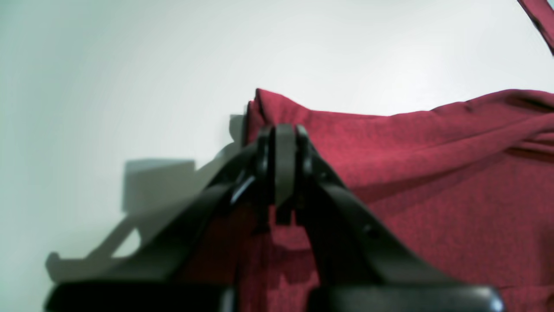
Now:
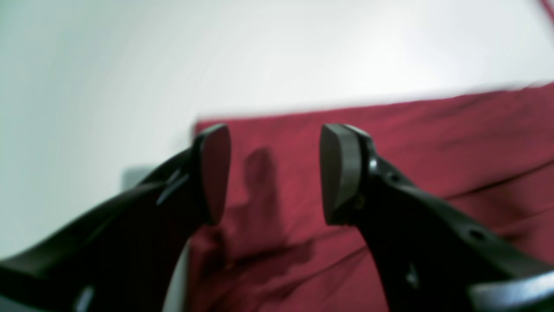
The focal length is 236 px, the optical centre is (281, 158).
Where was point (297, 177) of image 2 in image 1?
hidden
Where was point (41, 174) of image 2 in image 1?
[71, 179]
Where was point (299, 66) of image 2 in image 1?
[362, 85]
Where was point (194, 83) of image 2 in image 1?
[247, 94]
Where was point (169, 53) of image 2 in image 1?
[223, 58]
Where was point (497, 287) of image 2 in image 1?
on the gripper
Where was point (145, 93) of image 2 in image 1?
[194, 99]
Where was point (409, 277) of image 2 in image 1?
on the gripper
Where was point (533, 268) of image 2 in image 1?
on the gripper
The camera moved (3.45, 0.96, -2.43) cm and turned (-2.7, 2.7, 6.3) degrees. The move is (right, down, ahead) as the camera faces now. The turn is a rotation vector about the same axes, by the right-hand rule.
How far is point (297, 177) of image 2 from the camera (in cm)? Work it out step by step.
Match in image 1: hidden, so can't triangulate
Depth ≈ 19.5 cm
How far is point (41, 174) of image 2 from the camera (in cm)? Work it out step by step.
Match in image 1: (71, 179)
Lens distortion: small
With the camera's turn undone = (71, 179) rotated by (2.7, -2.7, -6.3) degrees = (55, 193)
Disparity in y = 193 - 174 = 19 px
Pixels from centre = 193 - 158 = 35 px
Depth = (focal length · move down - pixels from centre · move ahead) / disparity = (236 · 0.96 - 35 · (-2.43)) / 19 = (226.56 - (-85.05)) / 19 = 311.61 / 19 = 16.4 cm
